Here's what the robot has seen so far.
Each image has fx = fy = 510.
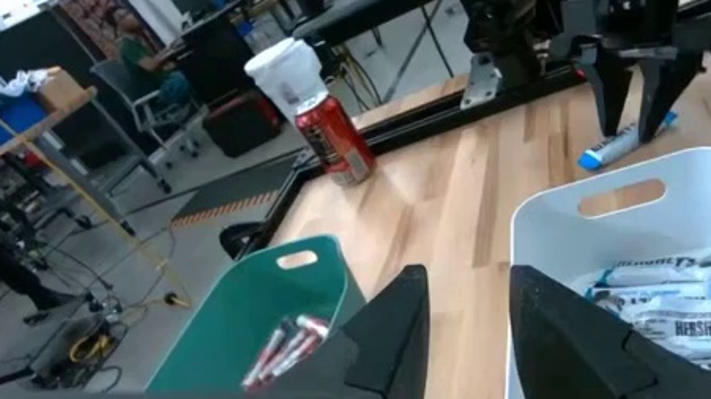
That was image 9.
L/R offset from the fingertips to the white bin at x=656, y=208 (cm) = right by 14
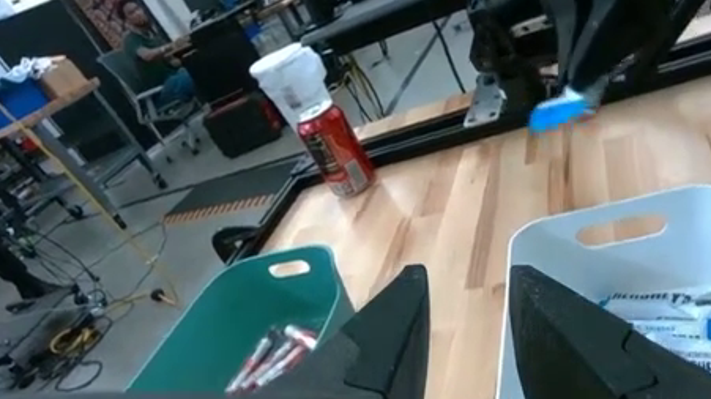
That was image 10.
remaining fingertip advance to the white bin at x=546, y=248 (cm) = 22
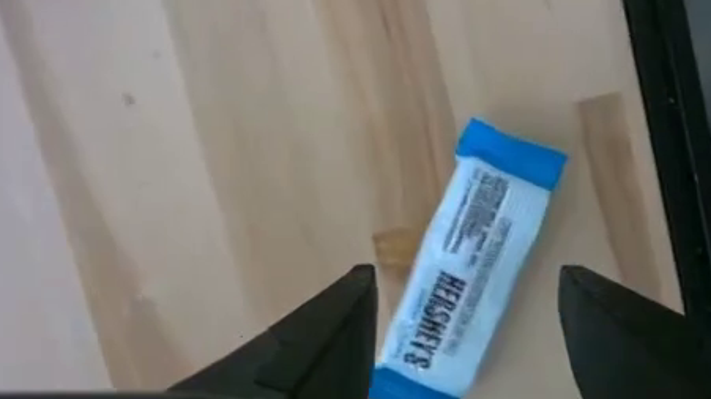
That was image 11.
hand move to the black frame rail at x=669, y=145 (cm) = right by 7, then up by 1, then forward by 7
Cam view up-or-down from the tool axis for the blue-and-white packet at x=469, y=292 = down
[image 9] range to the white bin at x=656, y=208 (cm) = 34
